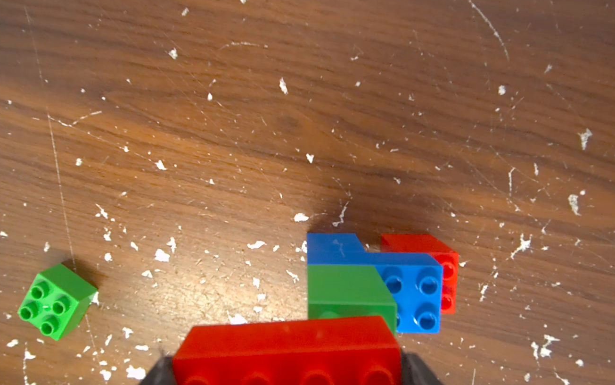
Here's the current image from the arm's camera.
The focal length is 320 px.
Need depth of the spot at pixel (528,172) from the camera. Roughly is fine. Answer in a sentence.
=> The spot at pixel (528,172) sits 0.20m from the camera.
Determine the distance from the spot at pixel (121,352) to the spot at pixel (36,373). Roughly is fine. Answer in a sentence.
=> The 3D distance between the spot at pixel (121,352) and the spot at pixel (36,373) comes to 0.07m.
From where this photo was taken, how far away is the spot at pixel (348,318)? Roughly is fine. Answer in a sentence.
=> The spot at pixel (348,318) is at a depth of 0.10m.
Work out how far the spot at pixel (36,373) is from the camera's viewpoint. Roughly is fine. Answer in a sentence.
=> The camera depth at the spot at pixel (36,373) is 0.21m.
